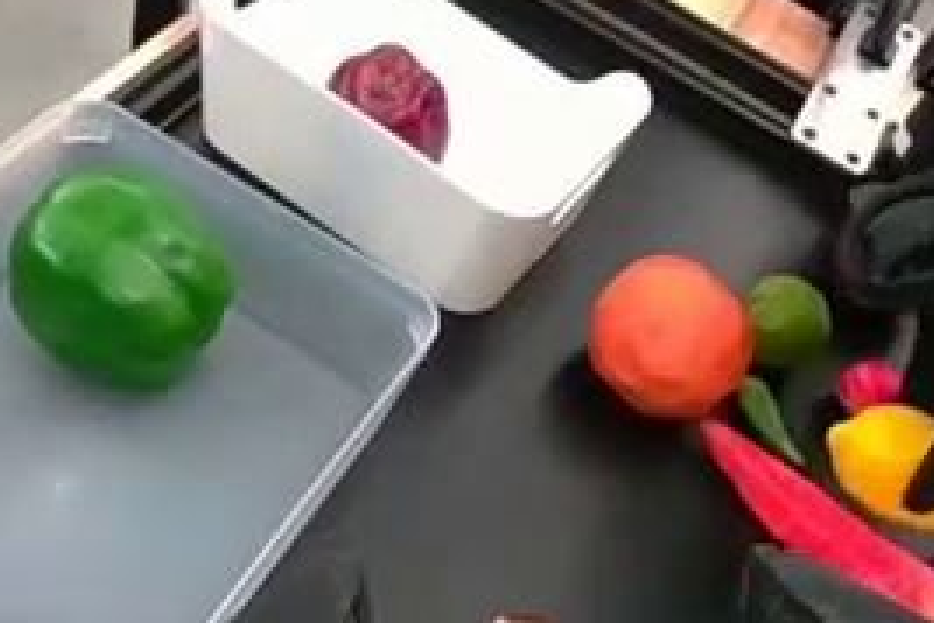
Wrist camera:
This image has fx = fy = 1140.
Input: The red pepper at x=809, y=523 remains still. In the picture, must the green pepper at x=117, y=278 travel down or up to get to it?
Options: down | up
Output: down
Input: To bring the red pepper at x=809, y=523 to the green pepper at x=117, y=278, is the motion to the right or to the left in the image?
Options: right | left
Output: left
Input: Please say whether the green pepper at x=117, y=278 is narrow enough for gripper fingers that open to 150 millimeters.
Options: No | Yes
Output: Yes
